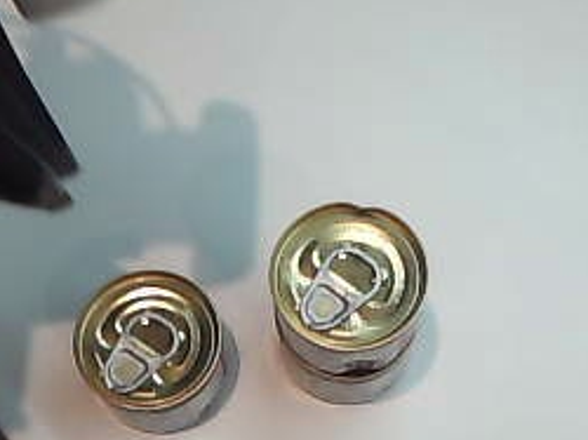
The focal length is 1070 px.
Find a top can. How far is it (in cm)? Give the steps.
Pixel: (346, 264)
Endpoints: (349, 205), (349, 372)
Apparent size = 372 - 205 = 167 px
Actual size ≈ 5.8 cm
Distance = focal length · actual size / apparent size = 1070 · 5.8 / 167 = 37.2 cm
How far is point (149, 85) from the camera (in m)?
0.47
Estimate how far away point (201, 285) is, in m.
0.44
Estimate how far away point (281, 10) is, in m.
0.48
